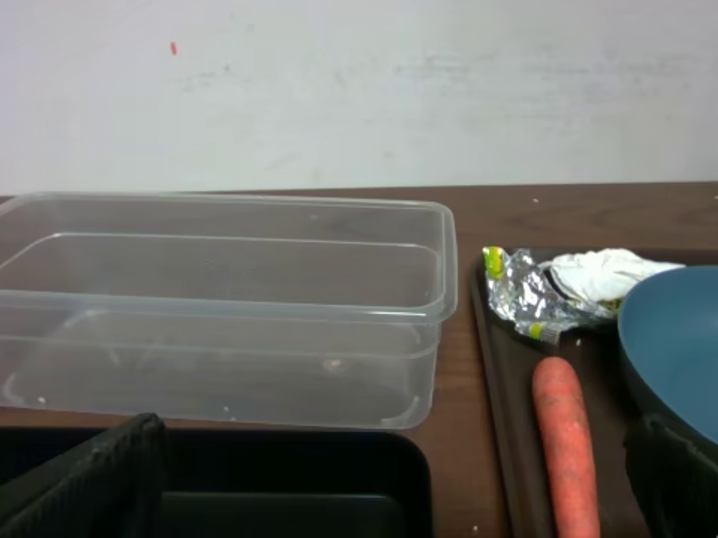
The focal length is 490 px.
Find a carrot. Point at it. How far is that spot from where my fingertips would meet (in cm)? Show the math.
Where the fingertips would meet: at (396, 441), depth: about 9.5 cm
Carrot: at (555, 387), depth: about 29.0 cm
Forward = object depth - fingertip depth = 29.0 - 9.5 = 19.5 cm
Right of the fingertips: about 9.3 cm
Down from the fingertips: about 3.7 cm
Straight-line distance = sqrt(forward^2 + right^2 + down^2) = sqrt(19.5^2 + 9.3^2 + 3.7^2) = 21.9 cm
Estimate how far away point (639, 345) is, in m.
0.323
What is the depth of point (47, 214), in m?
0.364
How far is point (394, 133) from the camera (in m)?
0.583
